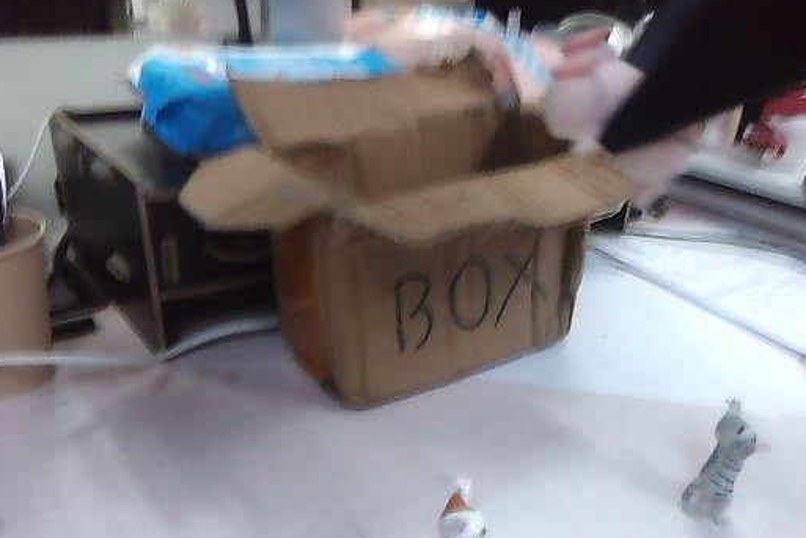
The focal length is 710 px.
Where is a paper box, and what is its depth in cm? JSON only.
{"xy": [424, 208], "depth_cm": 34.8}
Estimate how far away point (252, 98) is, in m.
0.437
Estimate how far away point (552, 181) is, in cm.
39.6
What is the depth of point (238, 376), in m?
0.456
